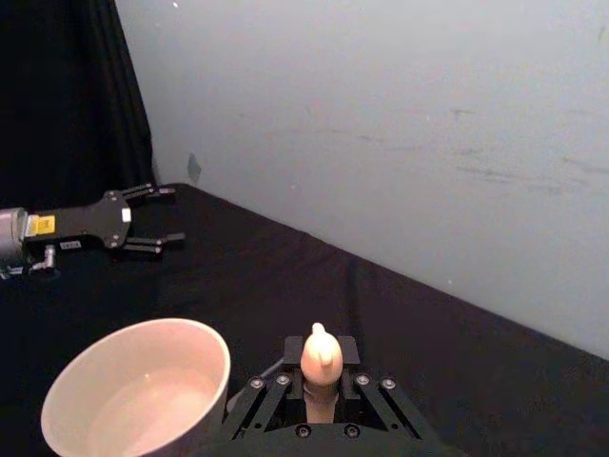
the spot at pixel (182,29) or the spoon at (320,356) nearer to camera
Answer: The spoon at (320,356)
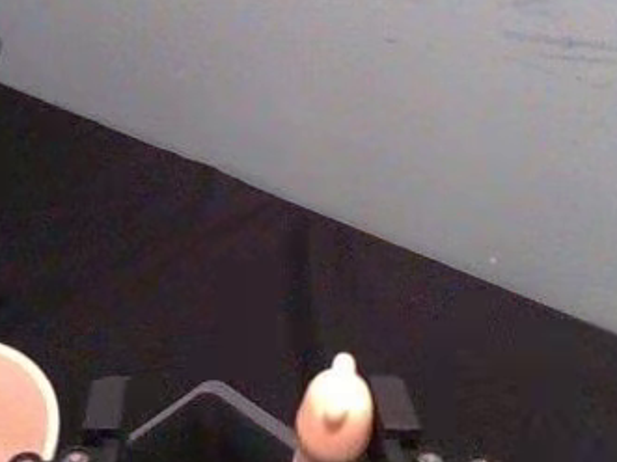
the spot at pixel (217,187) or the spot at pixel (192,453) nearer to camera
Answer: The spot at pixel (192,453)
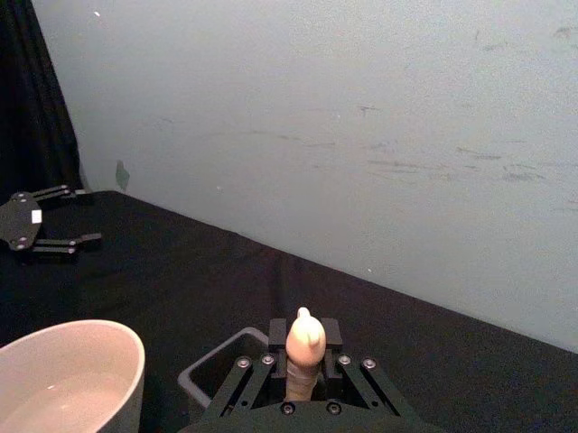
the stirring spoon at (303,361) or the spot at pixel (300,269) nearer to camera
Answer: The stirring spoon at (303,361)
